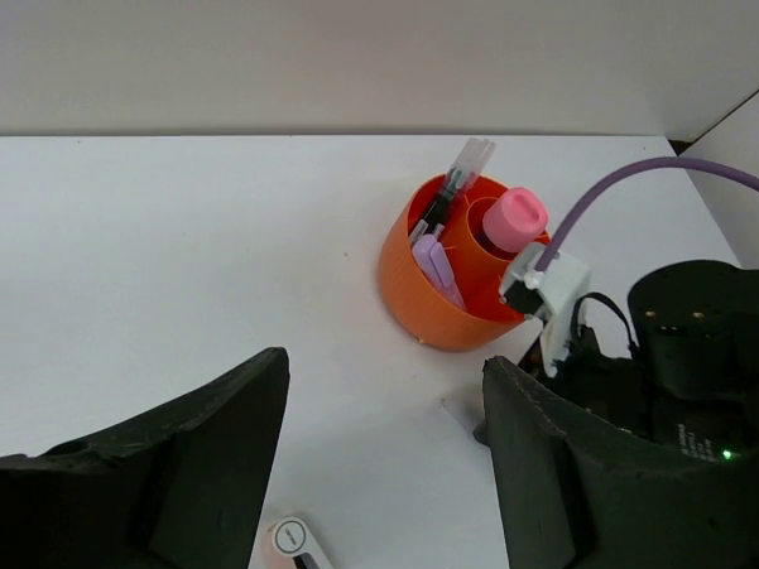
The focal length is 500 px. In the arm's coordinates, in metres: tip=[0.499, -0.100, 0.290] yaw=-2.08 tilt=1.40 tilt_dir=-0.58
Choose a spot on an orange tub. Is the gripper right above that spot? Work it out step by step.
Orange tub: pixel (437, 299)
Spot straight below the gripper: (262, 489)
Offset right in the picture ≈ 0.105 m
Offset up in the picture ≈ 0.138 m
Picture right, in the arm's axes = (cos(yaw), sin(yaw)) = (cos(-2.08), sin(-2.08)) = (-0.487, -0.873)
Picture up, in the arm's axes = (-sin(yaw), cos(yaw)) = (0.873, -0.487)
Move = offset right × picture right + offset up × picture up = 0.105 × (-0.487, -0.873) + 0.138 × (0.873, -0.487) = (0.069, -0.159) m
Goal = tip + move = (0.499, -0.100) + (0.069, -0.159) = (0.568, -0.259) m
Length of the move = √(0.069² + (-0.159)²) = 0.173 m
Lined up (within 0.02 m)? 0.173 ≥ 0.02, so no
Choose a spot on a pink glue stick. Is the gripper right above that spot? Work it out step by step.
Pink glue stick: pixel (514, 217)
Spot straight below the gripper: (262, 489)
Offset right in the picture ≈ 0.139 m
Offset up in the picture ≈ 0.180 m
Picture right, in the arm's axes = (cos(yaw), sin(yaw)) = (cos(-2.08), sin(-2.08)) = (-0.487, -0.873)
Picture up, in the arm's axes = (-sin(yaw), cos(yaw)) = (0.873, -0.487)
Move = offset right × picture right + offset up × picture up = 0.139 × (-0.487, -0.873) + 0.180 × (0.873, -0.487) = (0.089, -0.209) m
Goal = tip + move = (0.499, -0.100) + (0.089, -0.209) = (0.588, -0.309) m
Length of the move = √(0.089² + (-0.209)²) = 0.227 m
Lined up (within 0.02 m)? 0.227 ≥ 0.02, so no
